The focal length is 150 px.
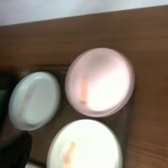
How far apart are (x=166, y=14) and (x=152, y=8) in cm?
4.9

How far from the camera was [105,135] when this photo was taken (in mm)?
370

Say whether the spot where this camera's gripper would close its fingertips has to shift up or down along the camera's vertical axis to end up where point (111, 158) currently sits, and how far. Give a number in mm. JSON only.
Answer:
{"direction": "down", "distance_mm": 143}

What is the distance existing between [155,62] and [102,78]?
5.93 inches

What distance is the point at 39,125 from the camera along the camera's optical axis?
0.480 meters

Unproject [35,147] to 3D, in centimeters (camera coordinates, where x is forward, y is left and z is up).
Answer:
(47.2, 14.2, -18.9)

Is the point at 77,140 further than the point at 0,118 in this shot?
No

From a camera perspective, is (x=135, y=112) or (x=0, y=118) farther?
(x=0, y=118)

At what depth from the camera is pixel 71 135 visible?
0.414 metres

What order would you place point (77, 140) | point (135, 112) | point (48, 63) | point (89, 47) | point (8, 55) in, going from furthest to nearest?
1. point (8, 55)
2. point (48, 63)
3. point (89, 47)
4. point (77, 140)
5. point (135, 112)

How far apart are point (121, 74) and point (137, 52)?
8.2cm

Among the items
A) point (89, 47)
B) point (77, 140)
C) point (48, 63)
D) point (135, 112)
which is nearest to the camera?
point (135, 112)

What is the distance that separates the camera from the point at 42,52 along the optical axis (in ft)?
1.955

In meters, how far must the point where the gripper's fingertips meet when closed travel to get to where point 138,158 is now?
0.295

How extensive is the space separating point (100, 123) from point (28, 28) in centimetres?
53.8

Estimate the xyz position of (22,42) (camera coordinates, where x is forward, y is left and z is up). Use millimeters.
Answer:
(673, 255, 175)

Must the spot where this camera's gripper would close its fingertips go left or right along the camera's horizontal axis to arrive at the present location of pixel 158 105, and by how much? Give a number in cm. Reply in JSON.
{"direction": "right", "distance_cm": 16.7}

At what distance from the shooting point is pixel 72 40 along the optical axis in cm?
54.3

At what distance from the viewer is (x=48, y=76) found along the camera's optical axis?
52.2 centimetres

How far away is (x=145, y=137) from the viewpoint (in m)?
0.337

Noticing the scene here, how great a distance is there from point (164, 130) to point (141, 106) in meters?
0.076

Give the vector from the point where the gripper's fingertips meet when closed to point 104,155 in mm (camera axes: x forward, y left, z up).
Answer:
(272, -39, -139)

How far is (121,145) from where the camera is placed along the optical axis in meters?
0.356

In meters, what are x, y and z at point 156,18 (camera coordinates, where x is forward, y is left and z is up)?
(0.417, -0.212, 0.193)

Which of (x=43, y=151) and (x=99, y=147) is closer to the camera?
(x=99, y=147)

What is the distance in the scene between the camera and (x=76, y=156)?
15.72 inches
